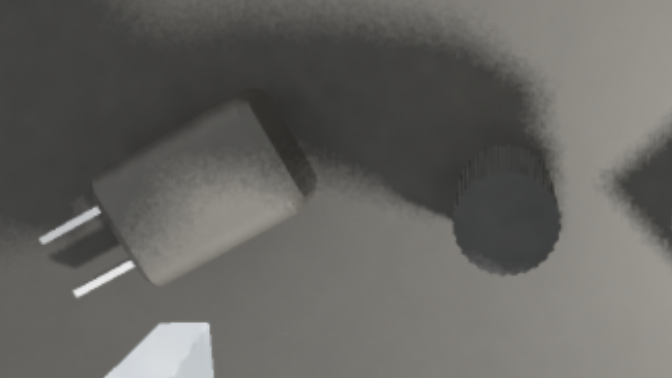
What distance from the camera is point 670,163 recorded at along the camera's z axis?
203mm

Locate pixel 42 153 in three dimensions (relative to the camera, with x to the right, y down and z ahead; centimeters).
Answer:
(-6.2, -0.8, 22.3)

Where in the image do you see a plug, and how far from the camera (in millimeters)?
(200, 190), 197 millimeters

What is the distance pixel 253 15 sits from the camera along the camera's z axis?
209 mm

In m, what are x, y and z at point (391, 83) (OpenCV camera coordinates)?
(0.011, -0.022, 0.208)

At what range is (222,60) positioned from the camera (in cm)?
21.2

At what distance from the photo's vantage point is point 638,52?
19.8cm

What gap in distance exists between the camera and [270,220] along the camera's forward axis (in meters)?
0.197

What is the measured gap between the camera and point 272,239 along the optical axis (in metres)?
0.220

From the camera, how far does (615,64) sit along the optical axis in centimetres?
20.0

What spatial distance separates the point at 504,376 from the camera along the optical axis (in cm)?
21.9

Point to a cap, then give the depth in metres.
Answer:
(506, 210), 0.184 metres
